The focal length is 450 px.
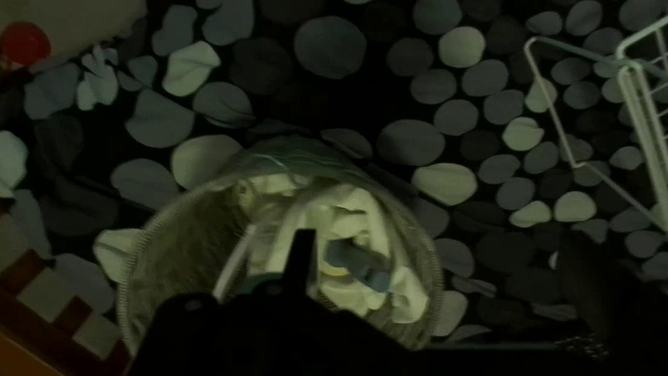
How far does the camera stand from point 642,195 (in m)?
0.610

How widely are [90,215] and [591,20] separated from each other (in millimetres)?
708

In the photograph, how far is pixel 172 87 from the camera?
597 mm

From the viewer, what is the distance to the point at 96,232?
66.9cm

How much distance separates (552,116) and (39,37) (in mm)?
1427

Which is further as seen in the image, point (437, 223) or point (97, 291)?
point (97, 291)

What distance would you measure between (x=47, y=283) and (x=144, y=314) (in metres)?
0.439

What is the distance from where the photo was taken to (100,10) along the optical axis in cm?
131.3

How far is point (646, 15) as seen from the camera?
1.638 ft

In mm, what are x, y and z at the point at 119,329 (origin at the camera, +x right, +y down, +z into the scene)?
(-374, 247, 788)

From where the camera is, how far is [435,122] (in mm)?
575

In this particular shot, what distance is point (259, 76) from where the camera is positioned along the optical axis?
566mm

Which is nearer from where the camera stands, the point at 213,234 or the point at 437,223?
the point at 213,234

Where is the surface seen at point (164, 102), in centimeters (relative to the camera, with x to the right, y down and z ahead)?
(-22.4, -11.3, 60.2)

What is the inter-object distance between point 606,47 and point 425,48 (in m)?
0.215

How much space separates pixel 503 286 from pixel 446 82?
0.343 metres

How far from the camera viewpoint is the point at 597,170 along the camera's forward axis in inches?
23.48

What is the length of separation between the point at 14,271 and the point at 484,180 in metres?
0.721

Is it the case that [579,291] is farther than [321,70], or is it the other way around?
[321,70]

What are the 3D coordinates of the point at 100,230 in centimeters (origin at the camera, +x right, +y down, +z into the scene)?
(-34.2, 6.3, 66.7)

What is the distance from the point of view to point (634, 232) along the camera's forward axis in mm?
640

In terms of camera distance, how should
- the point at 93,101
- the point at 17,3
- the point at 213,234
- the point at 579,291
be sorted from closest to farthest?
the point at 579,291 → the point at 213,234 → the point at 93,101 → the point at 17,3

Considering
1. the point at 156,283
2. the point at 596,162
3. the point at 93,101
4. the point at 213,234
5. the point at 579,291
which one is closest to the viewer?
the point at 579,291
